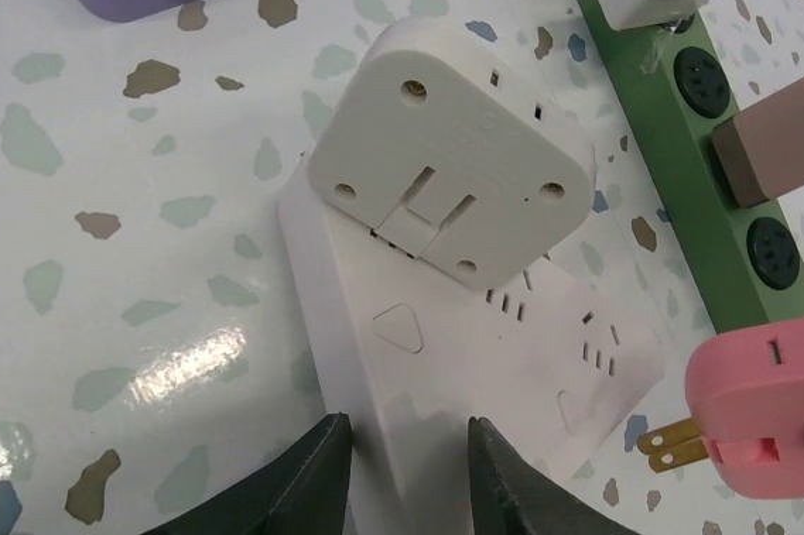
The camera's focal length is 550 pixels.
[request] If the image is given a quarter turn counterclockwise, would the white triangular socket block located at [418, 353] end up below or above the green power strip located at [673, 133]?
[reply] Below
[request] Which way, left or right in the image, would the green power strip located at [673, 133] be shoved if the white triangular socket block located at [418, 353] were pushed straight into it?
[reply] Right
